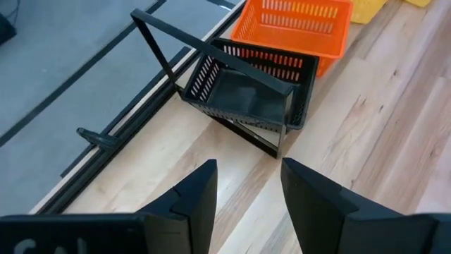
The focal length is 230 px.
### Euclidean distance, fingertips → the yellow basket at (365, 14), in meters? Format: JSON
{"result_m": 0.417}

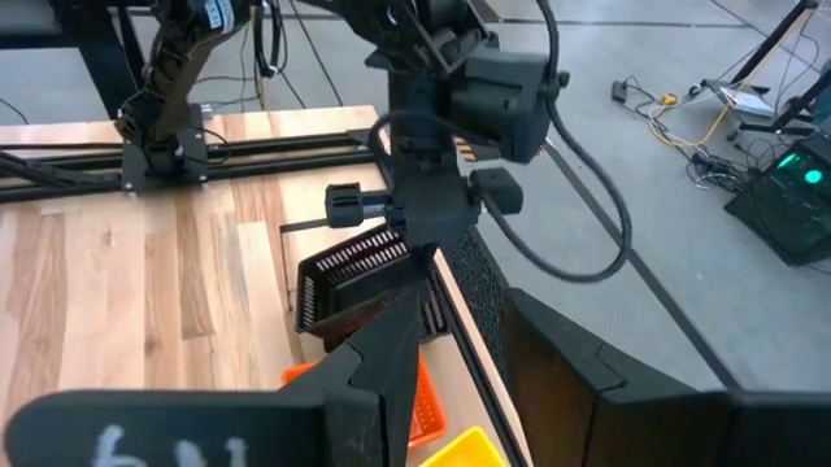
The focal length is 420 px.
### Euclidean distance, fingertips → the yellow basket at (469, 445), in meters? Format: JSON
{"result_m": 0.392}

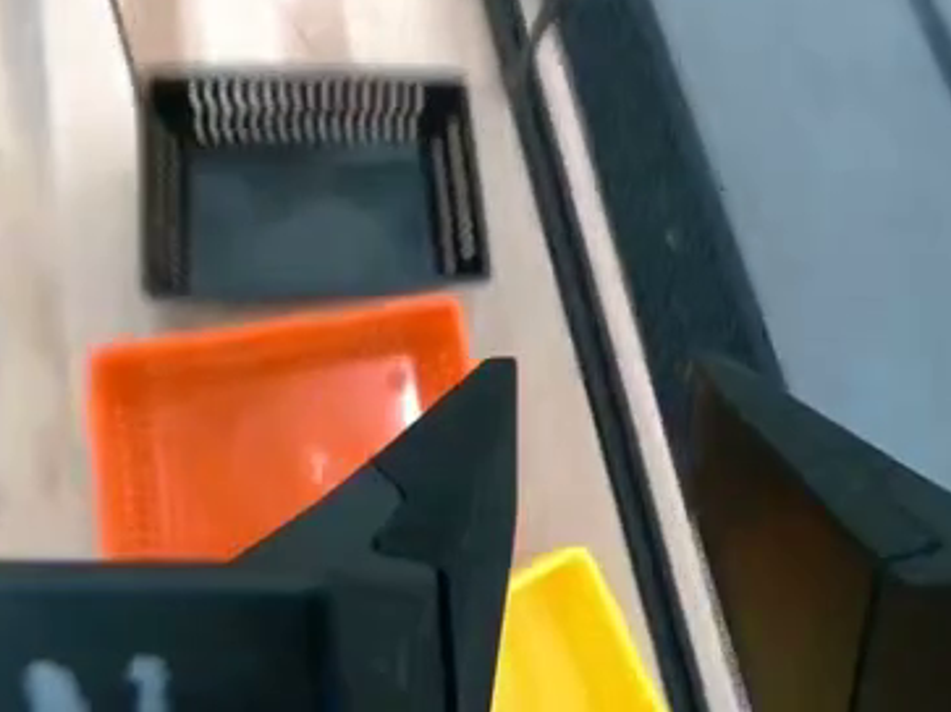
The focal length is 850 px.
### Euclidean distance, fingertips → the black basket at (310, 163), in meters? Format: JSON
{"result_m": 0.380}

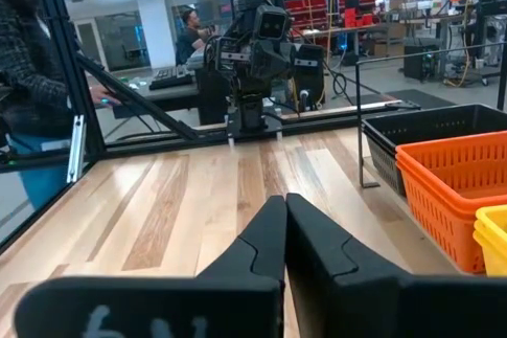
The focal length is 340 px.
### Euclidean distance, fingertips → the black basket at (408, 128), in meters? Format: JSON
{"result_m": 0.390}

